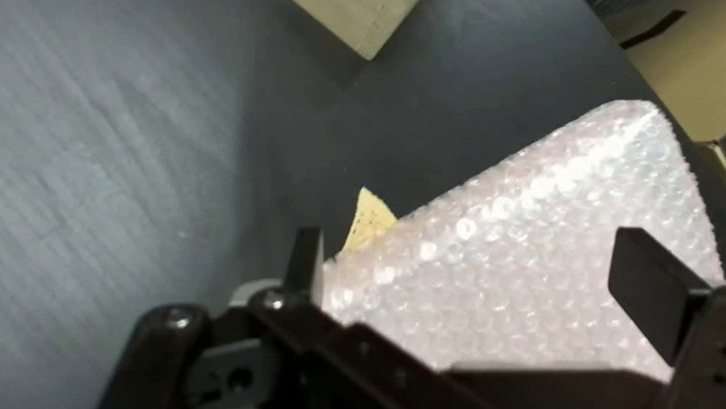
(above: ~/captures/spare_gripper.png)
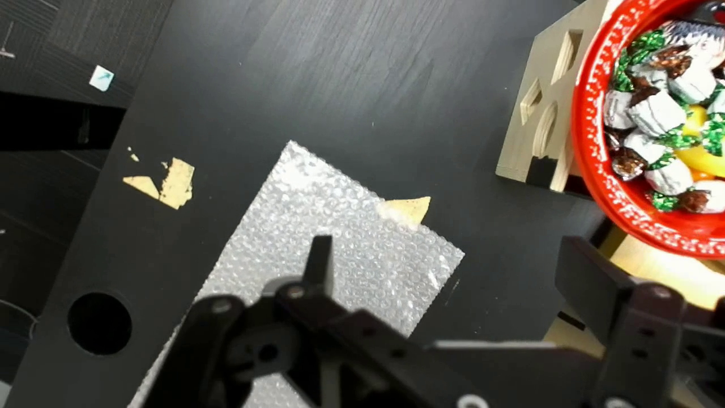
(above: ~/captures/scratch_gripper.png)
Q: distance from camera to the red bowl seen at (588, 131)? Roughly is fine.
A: 24 cm
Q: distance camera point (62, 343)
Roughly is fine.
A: 46 cm
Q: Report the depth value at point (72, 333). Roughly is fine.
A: 46 cm
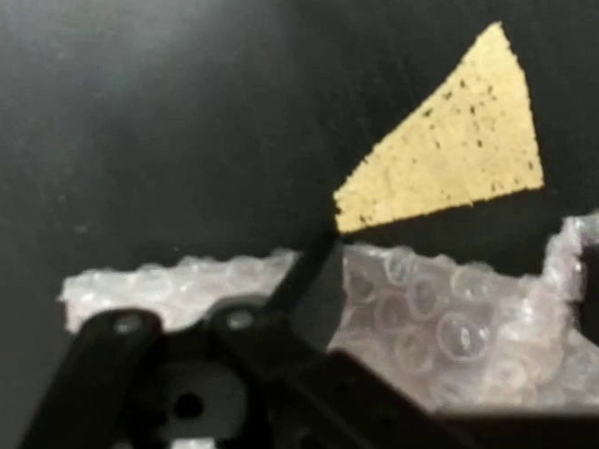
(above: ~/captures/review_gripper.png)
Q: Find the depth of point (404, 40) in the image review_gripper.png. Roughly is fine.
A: 14 cm
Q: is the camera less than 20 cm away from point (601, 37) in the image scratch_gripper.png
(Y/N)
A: N
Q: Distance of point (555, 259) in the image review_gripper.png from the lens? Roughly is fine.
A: 16 cm
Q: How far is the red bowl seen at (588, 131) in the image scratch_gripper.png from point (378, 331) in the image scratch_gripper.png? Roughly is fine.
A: 21 cm
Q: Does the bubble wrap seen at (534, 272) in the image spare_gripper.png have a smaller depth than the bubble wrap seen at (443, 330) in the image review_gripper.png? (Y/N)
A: N
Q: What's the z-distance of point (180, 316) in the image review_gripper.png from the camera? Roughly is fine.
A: 16 cm
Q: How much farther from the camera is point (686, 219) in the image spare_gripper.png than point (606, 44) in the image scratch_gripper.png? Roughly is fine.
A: 7 cm
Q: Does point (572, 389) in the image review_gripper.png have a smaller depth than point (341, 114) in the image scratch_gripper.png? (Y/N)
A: Y
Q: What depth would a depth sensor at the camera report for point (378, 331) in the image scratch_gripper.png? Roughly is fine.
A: 9 cm
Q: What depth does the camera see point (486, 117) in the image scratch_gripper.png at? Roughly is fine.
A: 42 cm
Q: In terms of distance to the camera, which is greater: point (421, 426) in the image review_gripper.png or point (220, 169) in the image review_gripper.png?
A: point (220, 169) in the image review_gripper.png
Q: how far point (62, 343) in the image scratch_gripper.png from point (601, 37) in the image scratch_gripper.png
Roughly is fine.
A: 58 cm
